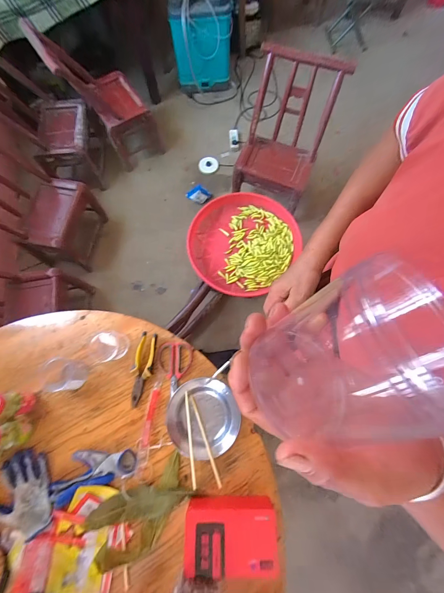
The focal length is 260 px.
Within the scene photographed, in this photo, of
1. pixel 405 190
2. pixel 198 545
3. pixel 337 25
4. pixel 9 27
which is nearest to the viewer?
pixel 405 190

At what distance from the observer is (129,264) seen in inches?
57.55

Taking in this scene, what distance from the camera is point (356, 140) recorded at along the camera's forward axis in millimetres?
1626

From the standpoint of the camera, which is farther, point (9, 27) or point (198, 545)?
point (9, 27)

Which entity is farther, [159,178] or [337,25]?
[337,25]

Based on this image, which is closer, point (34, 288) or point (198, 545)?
point (198, 545)

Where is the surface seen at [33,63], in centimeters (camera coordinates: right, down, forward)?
(-93.0, -115.1, 128.1)

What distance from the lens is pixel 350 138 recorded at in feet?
5.172

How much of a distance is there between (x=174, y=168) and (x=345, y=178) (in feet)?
3.627

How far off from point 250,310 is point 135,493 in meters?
0.987

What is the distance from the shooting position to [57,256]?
52.70 inches

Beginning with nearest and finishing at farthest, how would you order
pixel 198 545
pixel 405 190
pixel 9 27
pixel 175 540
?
1. pixel 405 190
2. pixel 198 545
3. pixel 175 540
4. pixel 9 27

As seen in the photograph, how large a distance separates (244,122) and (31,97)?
114.8cm

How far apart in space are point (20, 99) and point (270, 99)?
1.408 m

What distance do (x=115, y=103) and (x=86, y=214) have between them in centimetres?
57.4

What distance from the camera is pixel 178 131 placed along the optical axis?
65.36 inches

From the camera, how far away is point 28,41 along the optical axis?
114.8 cm

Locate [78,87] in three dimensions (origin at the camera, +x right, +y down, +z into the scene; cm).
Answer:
(-64.5, -94.0, 116.5)

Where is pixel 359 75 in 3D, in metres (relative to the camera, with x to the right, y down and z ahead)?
(0.716, -1.150, 1.348)

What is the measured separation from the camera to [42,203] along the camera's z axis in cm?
126.5

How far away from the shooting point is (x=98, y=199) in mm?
1469

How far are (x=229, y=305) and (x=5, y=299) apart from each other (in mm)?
1007

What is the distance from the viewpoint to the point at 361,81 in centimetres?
138.2
